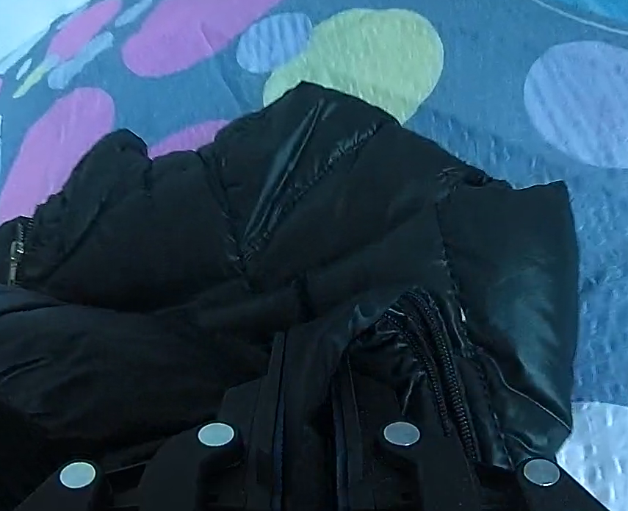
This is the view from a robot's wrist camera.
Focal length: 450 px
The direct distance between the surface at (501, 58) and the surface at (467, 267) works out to 0.124m.
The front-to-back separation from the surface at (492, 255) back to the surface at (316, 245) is 0.027m.
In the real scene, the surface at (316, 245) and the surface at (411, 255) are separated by 0.033m, point to point.
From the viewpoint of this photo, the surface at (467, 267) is 0.110m away.
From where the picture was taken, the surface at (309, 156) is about 0.149m away.
